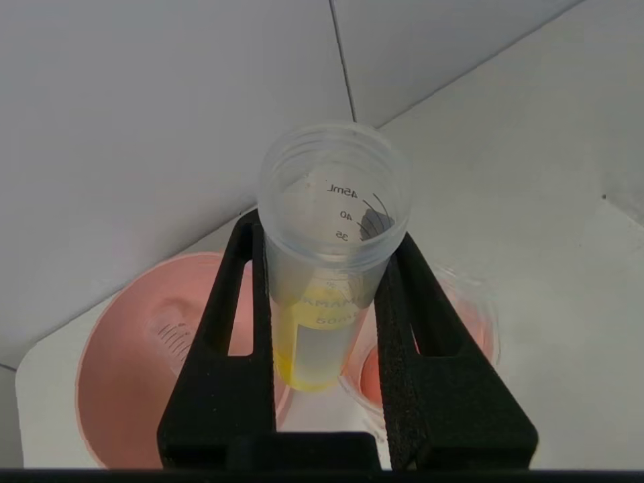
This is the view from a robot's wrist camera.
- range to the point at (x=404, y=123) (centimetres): 41.9
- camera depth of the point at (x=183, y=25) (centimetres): 26.1
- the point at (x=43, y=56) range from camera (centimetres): 23.0
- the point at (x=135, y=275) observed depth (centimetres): 38.8
